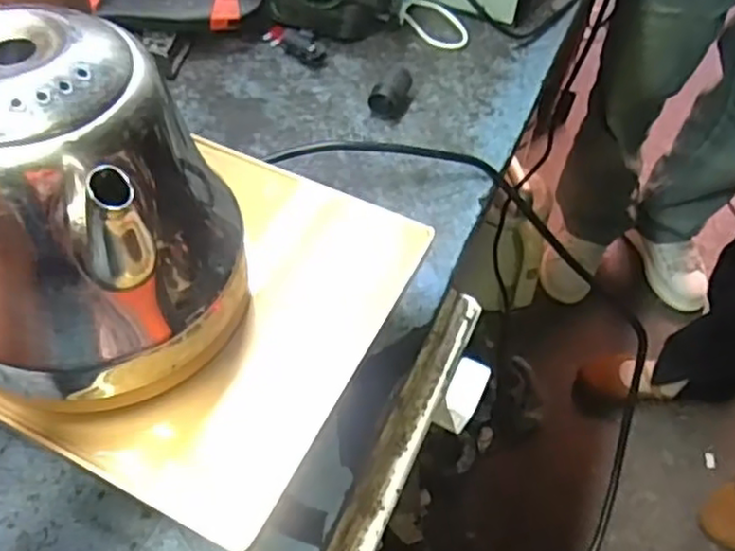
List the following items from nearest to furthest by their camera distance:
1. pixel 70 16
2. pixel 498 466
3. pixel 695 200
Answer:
pixel 70 16
pixel 498 466
pixel 695 200

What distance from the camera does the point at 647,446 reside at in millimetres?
1259

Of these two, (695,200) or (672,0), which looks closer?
(672,0)

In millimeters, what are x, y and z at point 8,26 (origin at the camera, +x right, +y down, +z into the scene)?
(-129, -89, 249)

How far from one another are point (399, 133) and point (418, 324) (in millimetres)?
174

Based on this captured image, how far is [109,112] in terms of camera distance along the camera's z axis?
24.1 centimetres

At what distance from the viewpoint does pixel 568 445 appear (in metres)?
1.26

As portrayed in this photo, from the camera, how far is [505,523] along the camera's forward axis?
3.827 ft

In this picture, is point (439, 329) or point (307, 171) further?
point (307, 171)

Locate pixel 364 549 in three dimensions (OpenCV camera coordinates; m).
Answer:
(-0.002, 0.146, 0.371)

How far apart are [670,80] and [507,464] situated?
69.2 cm

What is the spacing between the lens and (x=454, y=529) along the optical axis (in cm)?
112.7

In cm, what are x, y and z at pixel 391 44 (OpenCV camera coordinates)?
(2.1, -20.0, 60.3)

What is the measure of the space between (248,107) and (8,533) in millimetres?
337

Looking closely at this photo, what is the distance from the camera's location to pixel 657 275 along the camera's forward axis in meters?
1.48

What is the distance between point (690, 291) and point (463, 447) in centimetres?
62.8

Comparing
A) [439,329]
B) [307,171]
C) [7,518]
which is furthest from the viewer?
[307,171]

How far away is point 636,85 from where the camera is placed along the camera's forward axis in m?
1.09

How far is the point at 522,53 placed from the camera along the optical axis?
60.2cm

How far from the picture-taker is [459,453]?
1.16 metres

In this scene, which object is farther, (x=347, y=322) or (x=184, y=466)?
(x=347, y=322)

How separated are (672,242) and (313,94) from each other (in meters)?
1.14

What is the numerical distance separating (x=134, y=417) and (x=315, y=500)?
99 mm
